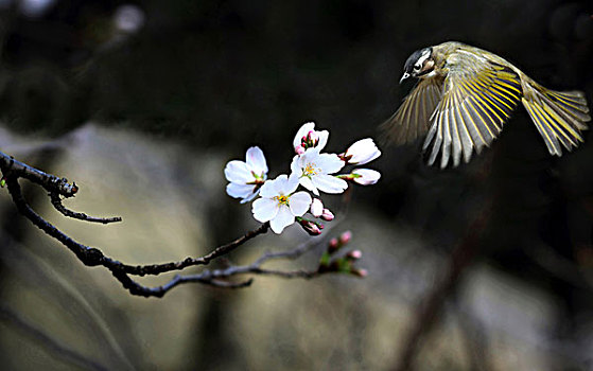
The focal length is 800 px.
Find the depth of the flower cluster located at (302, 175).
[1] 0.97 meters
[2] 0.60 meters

[2] 0.60 meters

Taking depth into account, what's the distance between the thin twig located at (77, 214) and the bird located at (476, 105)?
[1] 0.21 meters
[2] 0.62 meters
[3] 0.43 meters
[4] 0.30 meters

[4] 0.30 meters

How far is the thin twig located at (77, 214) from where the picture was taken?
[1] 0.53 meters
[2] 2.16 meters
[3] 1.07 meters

[1] 0.53 meters

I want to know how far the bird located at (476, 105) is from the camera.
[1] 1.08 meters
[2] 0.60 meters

[2] 0.60 meters

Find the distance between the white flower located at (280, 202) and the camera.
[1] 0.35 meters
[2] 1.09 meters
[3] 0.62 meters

[3] 0.62 meters

